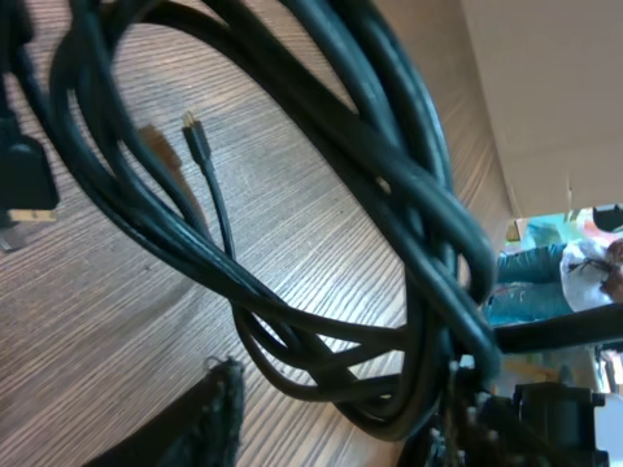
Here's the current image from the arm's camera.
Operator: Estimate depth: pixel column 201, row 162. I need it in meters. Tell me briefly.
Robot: The distance between the lens and pixel column 201, row 162 is 0.254 meters.
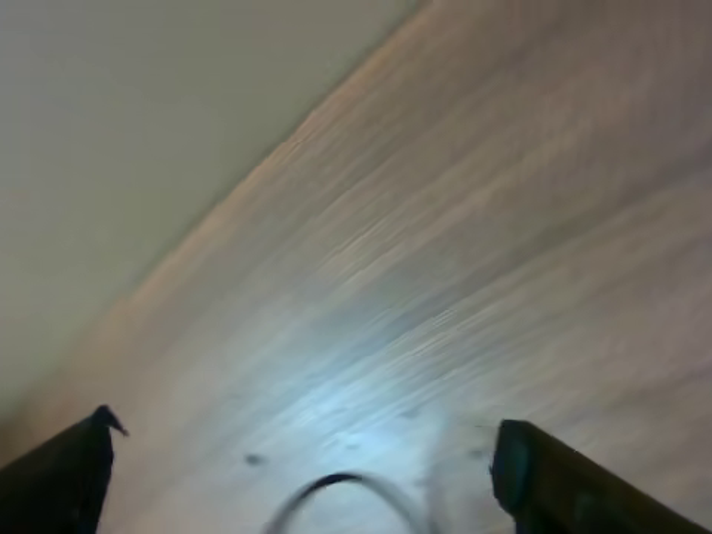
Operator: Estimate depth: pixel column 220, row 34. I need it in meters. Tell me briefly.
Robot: The distance between the lens and pixel column 220, row 34 is 0.357 meters.
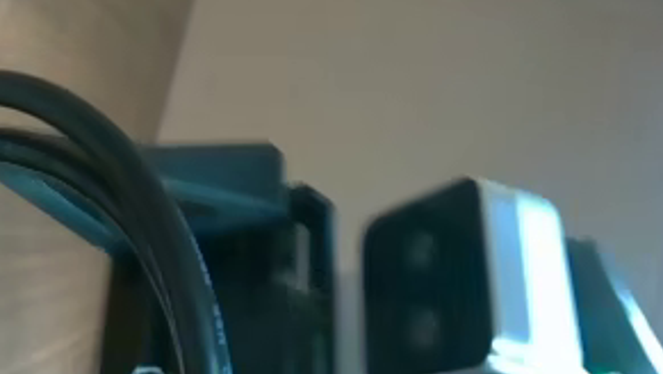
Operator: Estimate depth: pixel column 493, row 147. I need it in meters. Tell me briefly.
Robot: The distance between the lens and pixel column 493, row 147 is 0.956 meters.
